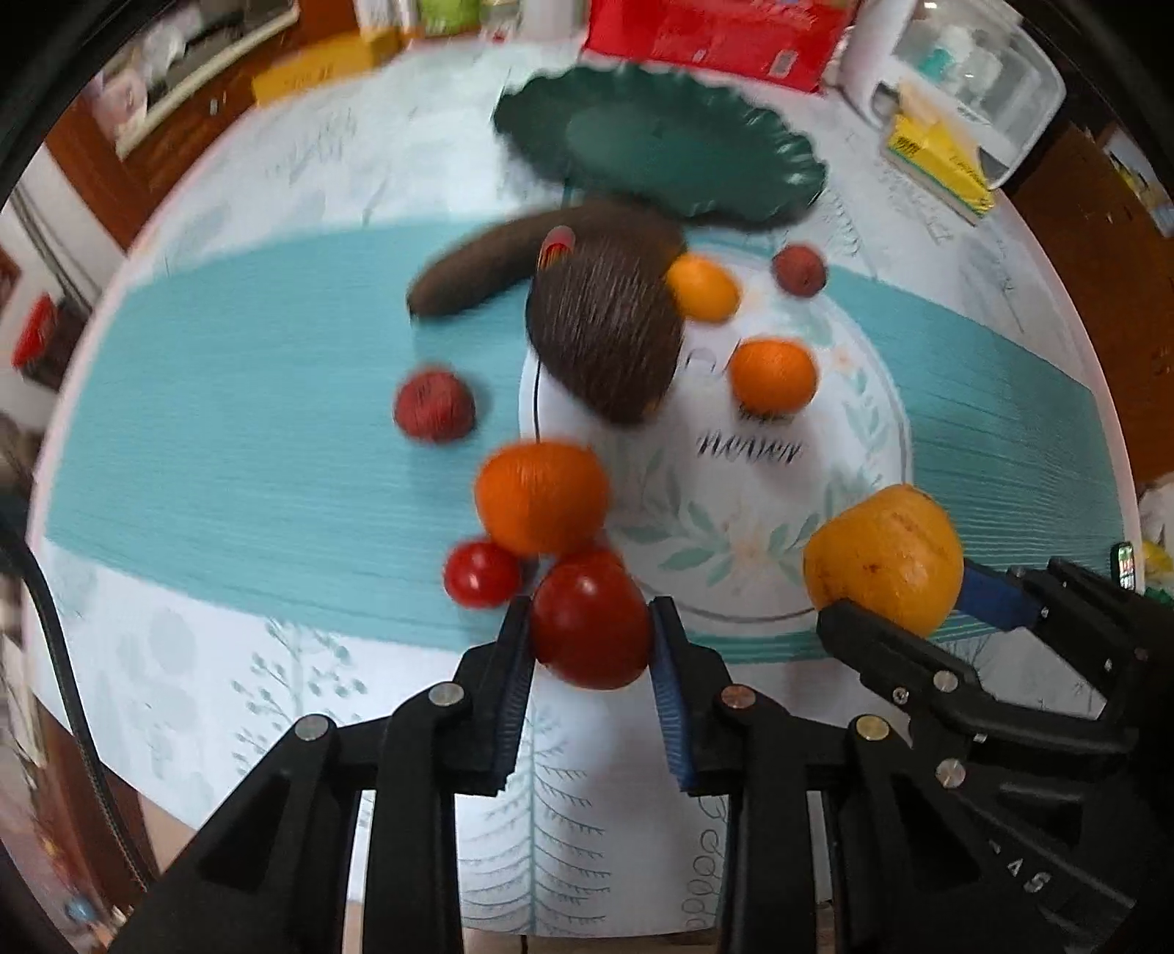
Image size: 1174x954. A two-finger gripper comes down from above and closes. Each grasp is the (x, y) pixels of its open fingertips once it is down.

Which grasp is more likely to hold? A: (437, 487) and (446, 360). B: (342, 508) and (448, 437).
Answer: A

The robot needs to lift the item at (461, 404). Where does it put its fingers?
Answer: [[387, 452], [496, 387]]

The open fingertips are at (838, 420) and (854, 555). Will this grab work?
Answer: No

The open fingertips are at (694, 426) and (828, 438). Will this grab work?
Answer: No

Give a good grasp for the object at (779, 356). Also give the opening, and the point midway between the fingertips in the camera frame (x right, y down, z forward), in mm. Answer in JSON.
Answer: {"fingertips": [[749, 324], [784, 470]], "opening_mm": 76, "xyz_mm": [83, -48, 190]}

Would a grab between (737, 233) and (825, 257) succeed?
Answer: No

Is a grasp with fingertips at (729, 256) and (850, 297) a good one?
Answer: Yes

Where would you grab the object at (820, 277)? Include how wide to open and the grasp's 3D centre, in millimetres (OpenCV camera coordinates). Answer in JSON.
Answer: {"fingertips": [[753, 268], [831, 294]], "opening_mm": 51, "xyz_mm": [118, -122, 214]}

